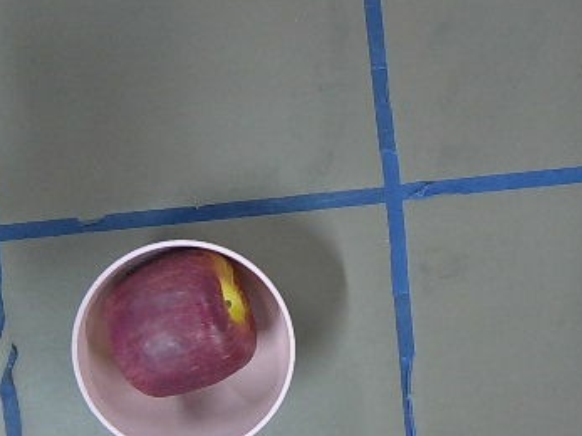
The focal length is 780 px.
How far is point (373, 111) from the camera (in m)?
0.464
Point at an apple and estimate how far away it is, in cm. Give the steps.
Position in the image: (178, 312)
Opposite edges: (111, 340), (248, 301)
Apparent size = √((248 - 111)² + (340 - 301)²) = 142 px
Real size ≈ 7.4 cm
Distance from the camera = focal length · real size / apparent size = 780 · 7.4 / 142 = 40.6 cm
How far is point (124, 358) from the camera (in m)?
0.410
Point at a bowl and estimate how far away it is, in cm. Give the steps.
Position in the image: (218, 416)
Opposite edges: (72, 359), (294, 336)
Apparent size = √((294 - 72)² + (359 - 336)²) = 223 px
Real size ≈ 11.9 cm
Distance from the camera = focal length · real size / apparent size = 780 · 11.9 / 223 = 41.6 cm
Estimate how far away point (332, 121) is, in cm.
46.4
